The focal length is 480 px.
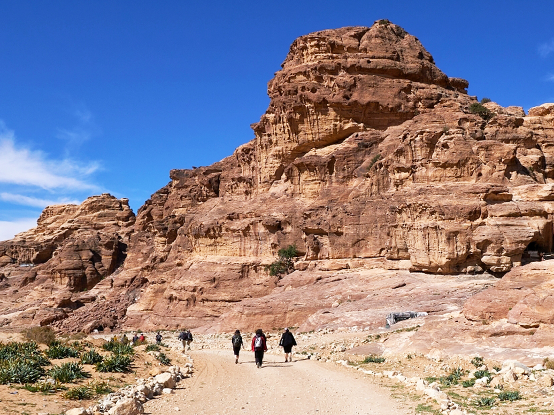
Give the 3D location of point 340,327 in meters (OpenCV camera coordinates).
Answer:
(4.15, 7.76, 30.47)

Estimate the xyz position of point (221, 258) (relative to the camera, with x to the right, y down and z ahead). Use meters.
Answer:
(-6.48, 6.08, 56.55)

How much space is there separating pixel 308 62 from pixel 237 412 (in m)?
55.8

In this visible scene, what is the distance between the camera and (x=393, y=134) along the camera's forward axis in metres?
52.1

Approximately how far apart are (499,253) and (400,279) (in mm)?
7700

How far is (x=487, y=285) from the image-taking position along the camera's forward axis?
106 ft

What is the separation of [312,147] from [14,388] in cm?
4992

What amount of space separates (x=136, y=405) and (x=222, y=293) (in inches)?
1640

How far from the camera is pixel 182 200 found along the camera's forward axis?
3035 inches

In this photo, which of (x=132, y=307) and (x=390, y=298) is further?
(x=132, y=307)

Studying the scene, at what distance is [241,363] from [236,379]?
14.7 feet

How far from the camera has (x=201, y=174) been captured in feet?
247

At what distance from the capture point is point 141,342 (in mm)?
31704

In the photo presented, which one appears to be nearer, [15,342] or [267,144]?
[15,342]

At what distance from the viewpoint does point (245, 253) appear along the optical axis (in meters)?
56.1

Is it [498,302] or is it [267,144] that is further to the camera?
[267,144]

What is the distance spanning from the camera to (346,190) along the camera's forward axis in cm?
5146

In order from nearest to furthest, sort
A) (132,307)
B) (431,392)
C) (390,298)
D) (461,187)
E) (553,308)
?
(431,392), (553,308), (390,298), (461,187), (132,307)

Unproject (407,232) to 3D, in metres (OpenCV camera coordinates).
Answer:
(11.36, 2.18, 40.86)

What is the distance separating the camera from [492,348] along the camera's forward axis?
14.8m

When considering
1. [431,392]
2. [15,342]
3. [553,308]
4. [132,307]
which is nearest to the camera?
[431,392]

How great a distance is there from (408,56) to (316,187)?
21015 mm

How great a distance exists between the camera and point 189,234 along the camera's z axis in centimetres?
6301
